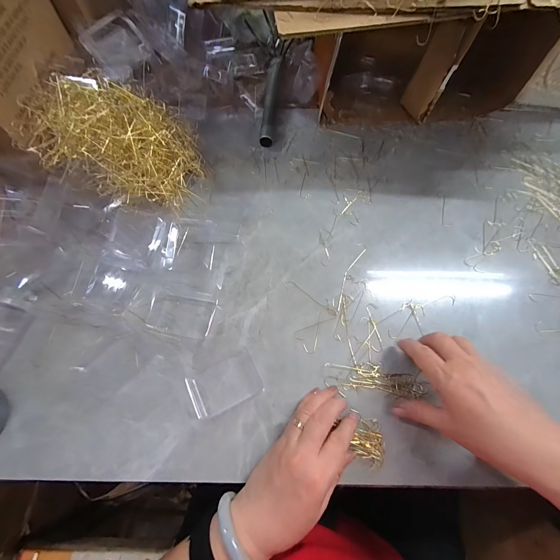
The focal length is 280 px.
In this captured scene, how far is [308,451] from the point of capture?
25.1 cm

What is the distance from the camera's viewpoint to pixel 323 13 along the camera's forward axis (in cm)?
31.0

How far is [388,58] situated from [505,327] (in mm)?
574

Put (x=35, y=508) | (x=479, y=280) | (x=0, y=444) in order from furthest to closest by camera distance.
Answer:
(x=35, y=508) → (x=479, y=280) → (x=0, y=444)

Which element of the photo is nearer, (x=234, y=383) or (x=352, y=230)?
(x=234, y=383)

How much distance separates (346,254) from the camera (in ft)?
1.306

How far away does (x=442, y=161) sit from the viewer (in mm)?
486

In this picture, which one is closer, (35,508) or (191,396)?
(191,396)

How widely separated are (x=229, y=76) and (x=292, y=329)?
0.502 m

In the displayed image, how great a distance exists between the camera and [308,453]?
250mm

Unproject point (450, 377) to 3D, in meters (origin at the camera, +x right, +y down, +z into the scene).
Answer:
(0.155, 0.089, 0.250)

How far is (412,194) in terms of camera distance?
0.449 meters

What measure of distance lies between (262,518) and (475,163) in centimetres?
60.1

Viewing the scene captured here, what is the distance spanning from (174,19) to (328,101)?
0.334 metres

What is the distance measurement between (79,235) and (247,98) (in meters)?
0.383

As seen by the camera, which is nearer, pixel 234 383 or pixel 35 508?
pixel 234 383

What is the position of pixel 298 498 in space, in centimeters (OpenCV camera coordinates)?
(1.6, 18.8, 23.7)

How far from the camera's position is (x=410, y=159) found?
1.592 ft

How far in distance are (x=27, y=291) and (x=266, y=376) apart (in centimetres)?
34.9

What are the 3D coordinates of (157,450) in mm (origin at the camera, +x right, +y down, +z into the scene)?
(-133, 184, 298)

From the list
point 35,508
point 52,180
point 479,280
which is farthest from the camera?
point 35,508

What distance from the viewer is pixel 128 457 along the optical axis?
296 millimetres

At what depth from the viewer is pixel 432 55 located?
453 mm
